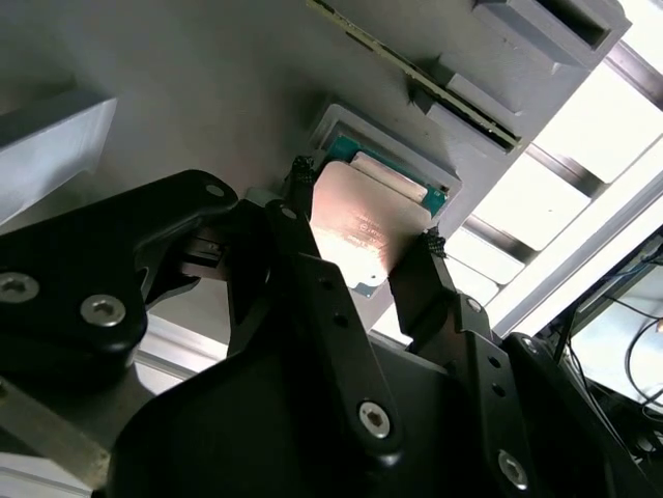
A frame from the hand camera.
hey which is further back, pixel column 378, row 415 or pixel column 363, row 26
Return JSON. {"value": "pixel column 363, row 26"}
hey which is further back, pixel column 125, row 85 or pixel column 528, row 458
Return JSON. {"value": "pixel column 125, row 85"}
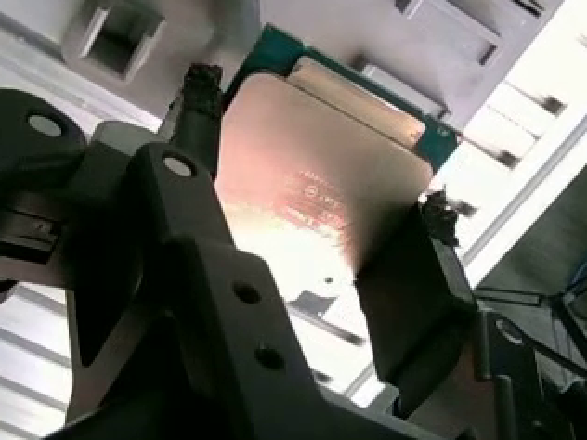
hey which is further back, pixel column 214, row 262 or pixel column 394, row 143
Return JSON. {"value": "pixel column 394, row 143"}
hey which is further back, pixel column 541, row 405 or pixel column 309, row 84
Return JSON. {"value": "pixel column 309, row 84"}
